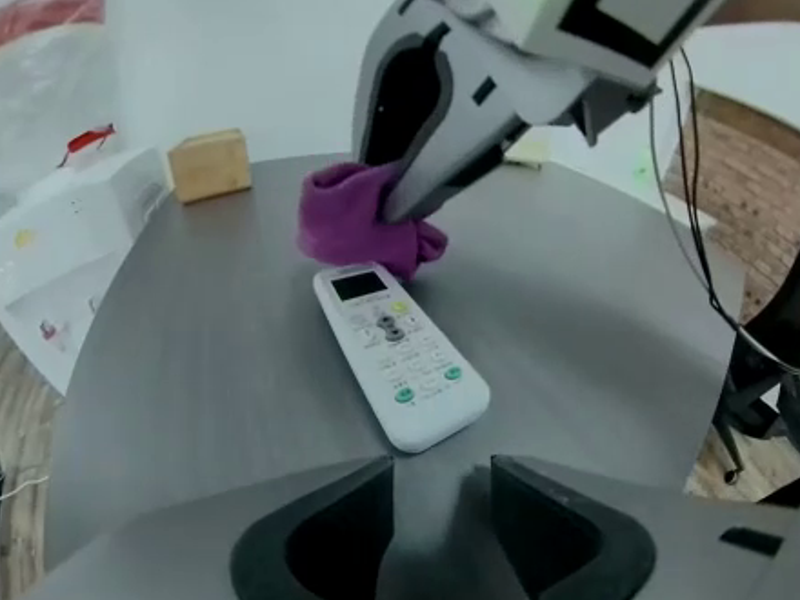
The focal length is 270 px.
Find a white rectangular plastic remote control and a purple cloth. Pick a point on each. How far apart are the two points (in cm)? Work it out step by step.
White rectangular plastic remote control: pixel (424, 393), depth: about 11.1 cm
Purple cloth: pixel (340, 230), depth: about 14.0 cm
Offset in the image plane: about 9.3 cm
Depth offset = 14.0 - 11.1 = 2.9 cm
Distance = sqrt(offset in the image plane^2 + depth offset^2) = sqrt(9.3^2 + 2.9^2) = 9.7 cm
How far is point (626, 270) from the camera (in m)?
0.280
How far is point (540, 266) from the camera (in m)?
0.251
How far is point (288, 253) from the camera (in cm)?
21.9
